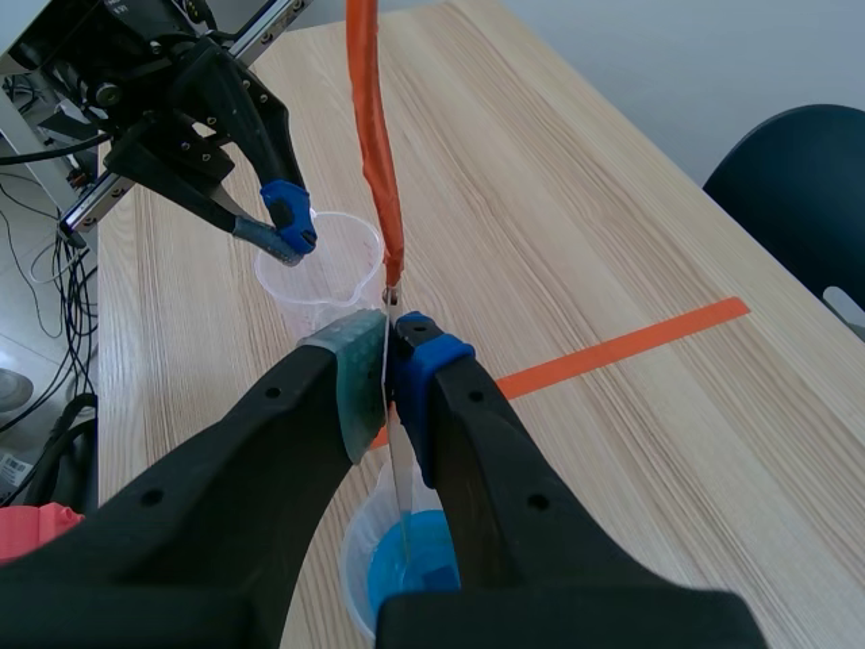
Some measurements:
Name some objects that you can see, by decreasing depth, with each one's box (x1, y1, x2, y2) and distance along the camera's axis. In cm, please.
- dark green chair: [704, 105, 865, 308]; 53.7 cm
- clear plastic cup: [254, 212, 384, 339]; 44.4 cm
- orange tape strip: [372, 297, 750, 449]; 42.0 cm
- red plastic object: [0, 503, 84, 564]; 32.0 cm
- clear plastic cup: [339, 462, 457, 640]; 30.6 cm

